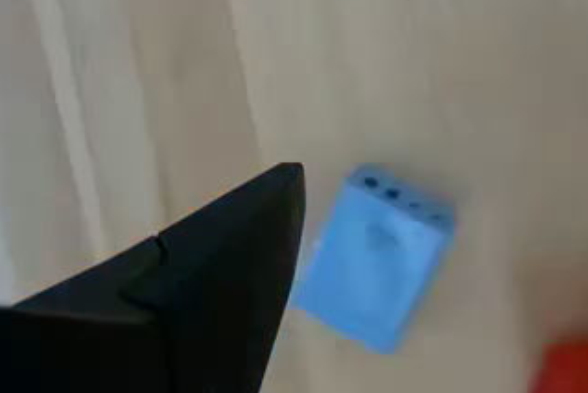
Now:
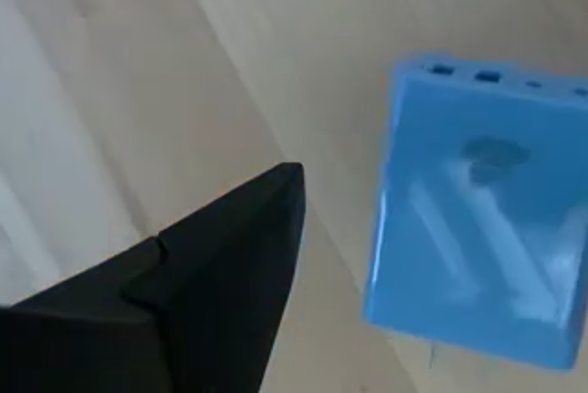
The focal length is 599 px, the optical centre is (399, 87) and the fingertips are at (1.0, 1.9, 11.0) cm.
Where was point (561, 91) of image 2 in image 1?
[425, 214]
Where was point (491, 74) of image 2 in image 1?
[394, 191]
